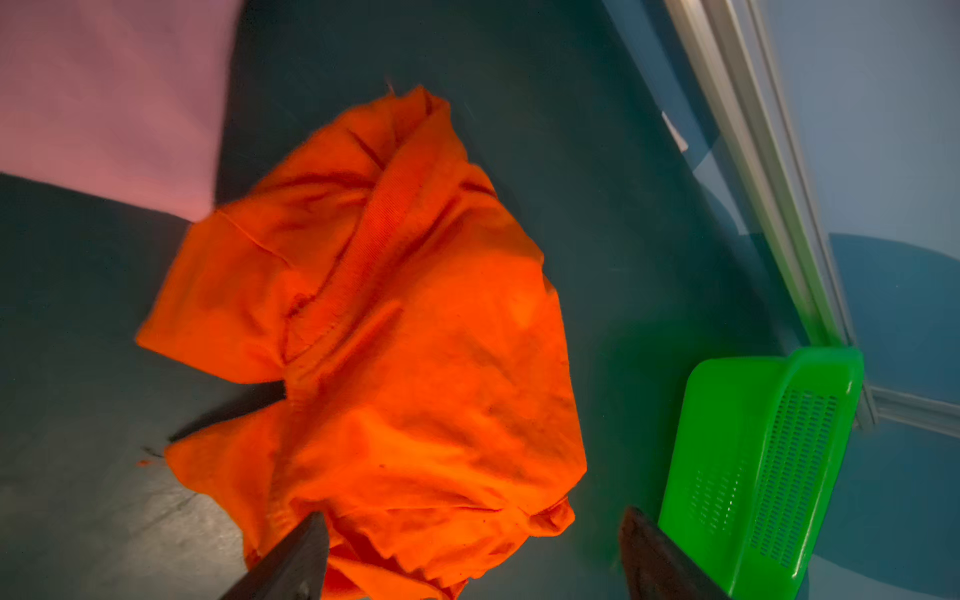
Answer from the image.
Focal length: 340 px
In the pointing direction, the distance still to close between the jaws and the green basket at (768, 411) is 17.9 centimetres.
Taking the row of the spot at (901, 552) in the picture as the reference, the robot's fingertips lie above it.
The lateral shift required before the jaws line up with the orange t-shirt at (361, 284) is 5.6 centimetres to the left.
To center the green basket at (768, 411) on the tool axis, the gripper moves 28.0 centimetres to the right and 13.2 centimetres down.
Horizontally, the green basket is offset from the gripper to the right.
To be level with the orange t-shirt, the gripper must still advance 9.8 centimetres.
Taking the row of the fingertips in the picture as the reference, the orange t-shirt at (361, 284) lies above it.
